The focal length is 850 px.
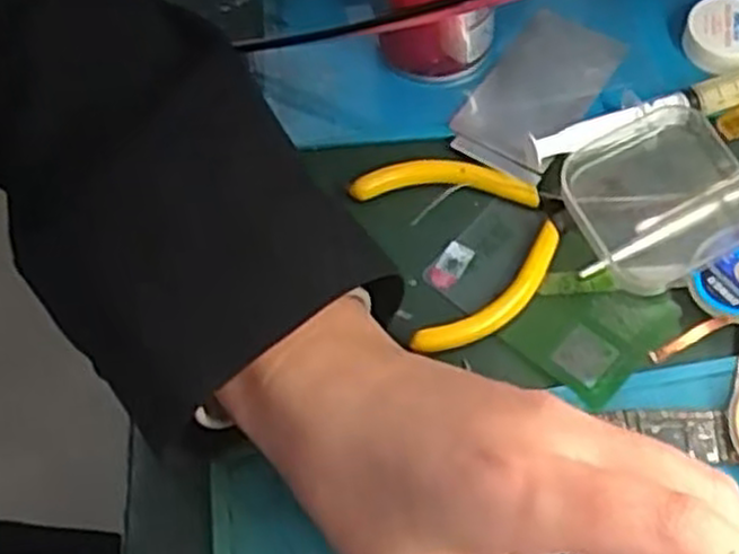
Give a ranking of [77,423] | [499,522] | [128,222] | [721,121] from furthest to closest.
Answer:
[77,423], [721,121], [128,222], [499,522]

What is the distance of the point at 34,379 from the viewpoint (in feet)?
3.957

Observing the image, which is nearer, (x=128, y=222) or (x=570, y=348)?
(x=128, y=222)

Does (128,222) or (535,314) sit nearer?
(128,222)

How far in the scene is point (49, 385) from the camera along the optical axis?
47.73 inches

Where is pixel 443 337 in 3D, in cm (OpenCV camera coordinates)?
(2.7, 2.1, 30.0)

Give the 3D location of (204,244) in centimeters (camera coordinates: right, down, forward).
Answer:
(-4.8, -1.0, 26.4)

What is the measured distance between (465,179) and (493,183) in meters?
0.012

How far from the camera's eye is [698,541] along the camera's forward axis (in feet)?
0.624

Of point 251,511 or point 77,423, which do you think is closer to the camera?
point 251,511

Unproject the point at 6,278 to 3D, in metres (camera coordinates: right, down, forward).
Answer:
(-0.454, 0.001, 1.152)

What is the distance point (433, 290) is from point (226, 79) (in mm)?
106

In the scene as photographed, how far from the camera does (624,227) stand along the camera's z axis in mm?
320

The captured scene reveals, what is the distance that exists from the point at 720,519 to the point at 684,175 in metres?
0.169

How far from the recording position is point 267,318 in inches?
9.79

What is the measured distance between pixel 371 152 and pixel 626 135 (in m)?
0.103

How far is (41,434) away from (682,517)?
1.164m

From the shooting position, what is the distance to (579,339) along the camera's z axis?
303 mm

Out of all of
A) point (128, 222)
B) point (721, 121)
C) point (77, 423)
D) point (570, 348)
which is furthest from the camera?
point (77, 423)

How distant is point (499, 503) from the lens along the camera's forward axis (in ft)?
0.678

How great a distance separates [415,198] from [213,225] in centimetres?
9.7

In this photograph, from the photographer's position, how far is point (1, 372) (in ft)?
3.933

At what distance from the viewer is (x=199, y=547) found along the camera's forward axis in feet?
0.935
